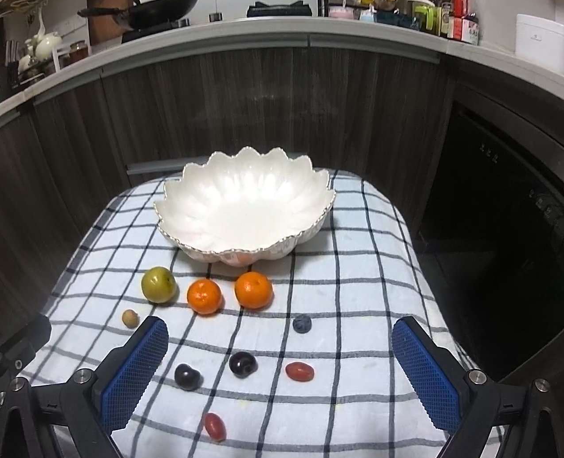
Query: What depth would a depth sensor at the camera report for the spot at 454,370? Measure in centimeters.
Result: The range from the camera to the spot at 454,370 is 6.8 cm.
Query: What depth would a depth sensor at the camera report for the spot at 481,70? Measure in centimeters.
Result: The range from the camera to the spot at 481,70 is 42.6 cm.
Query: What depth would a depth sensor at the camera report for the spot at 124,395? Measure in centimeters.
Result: The range from the camera to the spot at 124,395 is 6.7 cm.
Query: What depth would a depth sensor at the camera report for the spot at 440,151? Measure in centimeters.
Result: The range from the camera to the spot at 440,151 is 68.7 cm.
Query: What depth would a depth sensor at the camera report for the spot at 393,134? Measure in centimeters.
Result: The range from the camera to the spot at 393,134 is 70.1 cm.
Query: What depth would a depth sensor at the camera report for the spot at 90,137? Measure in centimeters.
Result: The range from the camera to the spot at 90,137 is 69.8 cm.
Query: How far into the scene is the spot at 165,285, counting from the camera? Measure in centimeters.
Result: The distance between the lens and the spot at 165,285 is 32.2 cm.
